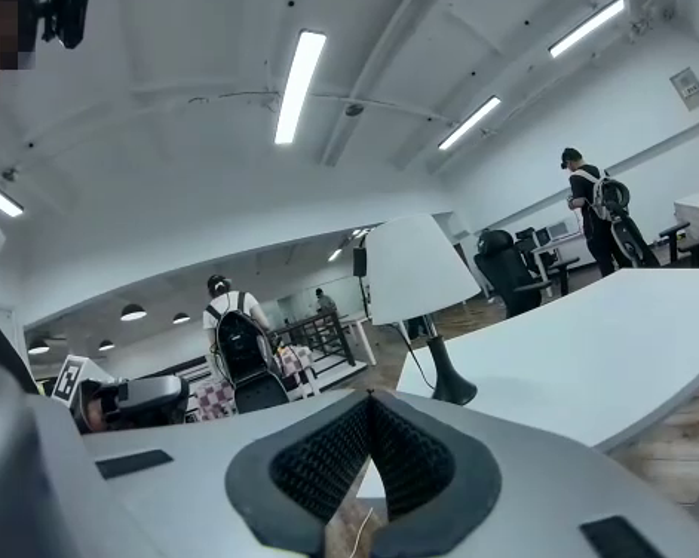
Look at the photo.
Which is nearest the camera out of the lamp seen at (x=413, y=279) and the spot at (x=181, y=193)? -> Comparing the lamp seen at (x=413, y=279) and the spot at (x=181, y=193), the smaller distance from the camera belongs to the lamp seen at (x=413, y=279).
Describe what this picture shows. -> A gripper is held in front of a white table with a lamp on it, in a large white room where people wearing backpacks stand in the background.
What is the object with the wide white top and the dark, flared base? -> It is a desk lamp.
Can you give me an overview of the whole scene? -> This is a tilted, wide-angle view of a bright indoor workspace with white walls and long ceiling lights. A gripper with dark, textured inner pads fills the bottom of the view, and a lamp stands on a white table just beyond it. Farther back there are office chairs, computer screens and a few people, some of them wearing backpacks.
From the camera's point of view, how much farther is the spot at (x=474, y=152) than the spot at (x=201, y=398)? Report lengths in cm. Round it. -> Seen from the camera, the spot at (x=474, y=152) lies further off than the spot at (x=201, y=398) by about 237 cm.
Calculate the distance from the lamp seen at (x=413, y=279) to the spot at (x=312, y=273). Report lengths in cm. Round it. -> The direct distance between the lamp seen at (x=413, y=279) and the spot at (x=312, y=273) works out to 508 cm.
